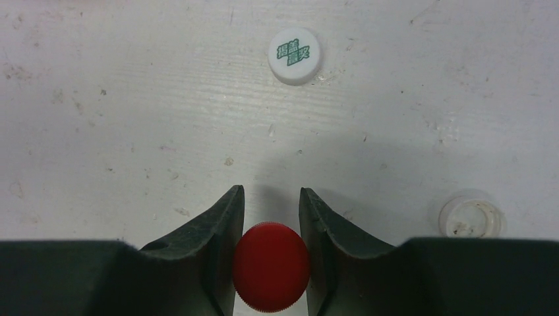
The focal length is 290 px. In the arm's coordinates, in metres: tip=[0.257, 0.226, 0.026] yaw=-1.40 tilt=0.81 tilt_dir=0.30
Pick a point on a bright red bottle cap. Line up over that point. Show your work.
Bright red bottle cap: pixel (271, 265)
Going straight down, the gripper lands at: (277, 185)
Offset right in the picture ≈ 0.007 m (as if seen from straight overhead; perspective puts the point's pixel left of the landing spot)
Offset up in the picture ≈ -0.016 m
Picture right, in the arm's axes = (cos(yaw), sin(yaw)) = (cos(-1.40), sin(-1.40)) = (0.170, -0.985)
Picture up, in the arm's axes = (-sin(yaw), cos(yaw)) = (0.985, 0.170)
Move = offset right · picture right + offset up · picture up = 0.007 · (0.170, -0.985) + (-0.016) · (0.985, 0.170) = (-0.015, -0.010) m
Target = tip + move = (0.257, 0.226) + (-0.015, -0.010) = (0.242, 0.216) m
Distance to move = √((-0.015)² + (-0.010)²) = 0.018 m
Lined up to begin with (within 0.02 m)? 0.018 < 0.02, so yes
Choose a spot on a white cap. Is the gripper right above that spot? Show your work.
White cap: pixel (294, 55)
Going straight down, the gripper lands at: (277, 185)
Offset right in the picture ≈ 0.011 m
Offset up in the picture ≈ 0.073 m
Picture right, in the arm's axes = (cos(yaw), sin(yaw)) = (cos(-1.40), sin(-1.40)) = (0.170, -0.985)
Picture up, in the arm's axes = (-sin(yaw), cos(yaw)) = (0.985, 0.170)
Move = offset right · picture right + offset up · picture up = 0.011 · (0.170, -0.985) + 0.073 · (0.985, 0.170) = (0.074, 0.002) m
Target = tip + move = (0.257, 0.226) + (0.074, 0.002) = (0.331, 0.228) m
Distance to move = √(0.074² + 0.002²) = 0.074 m
Lined up (within 0.02 m)? 0.074 ≥ 0.02, so no
